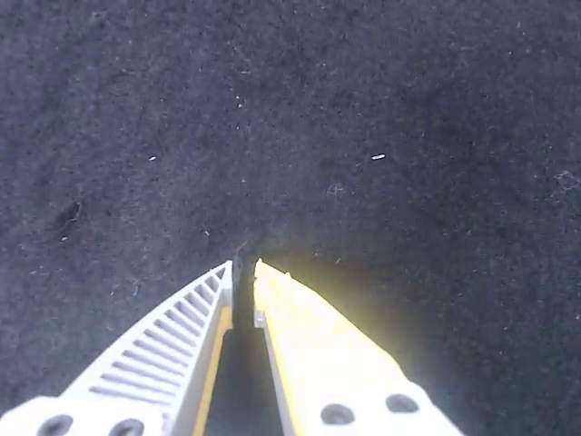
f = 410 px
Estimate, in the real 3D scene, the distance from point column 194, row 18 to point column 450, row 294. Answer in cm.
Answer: roughly 13.0 centimeters
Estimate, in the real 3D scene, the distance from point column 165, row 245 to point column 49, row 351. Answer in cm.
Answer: roughly 4.8 centimeters
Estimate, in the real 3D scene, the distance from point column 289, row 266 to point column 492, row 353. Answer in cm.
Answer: roughly 7.6 centimeters
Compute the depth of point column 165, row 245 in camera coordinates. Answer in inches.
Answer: roughly 5.3 inches
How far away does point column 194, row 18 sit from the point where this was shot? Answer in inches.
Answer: roughly 5.7 inches
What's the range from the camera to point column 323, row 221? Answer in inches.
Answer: roughly 5.6 inches
